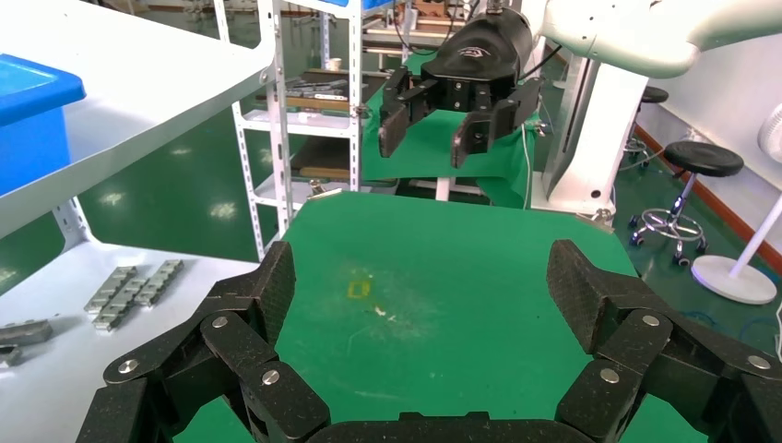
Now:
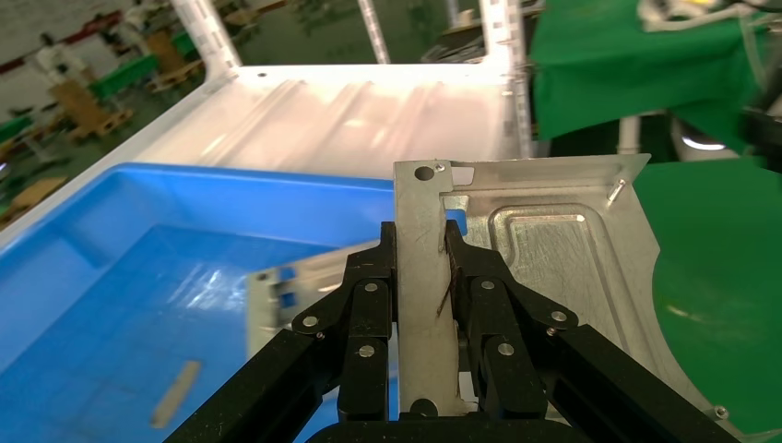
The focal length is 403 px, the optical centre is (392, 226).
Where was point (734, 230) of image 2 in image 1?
[426, 245]
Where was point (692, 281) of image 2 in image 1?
[377, 279]
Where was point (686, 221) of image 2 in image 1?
[395, 235]
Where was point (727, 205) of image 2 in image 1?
[429, 227]
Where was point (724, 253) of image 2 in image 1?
[411, 261]
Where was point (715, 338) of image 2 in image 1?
[373, 325]
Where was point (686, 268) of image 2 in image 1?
[378, 269]
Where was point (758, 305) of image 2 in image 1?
[416, 301]
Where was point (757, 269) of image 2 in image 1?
[427, 274]
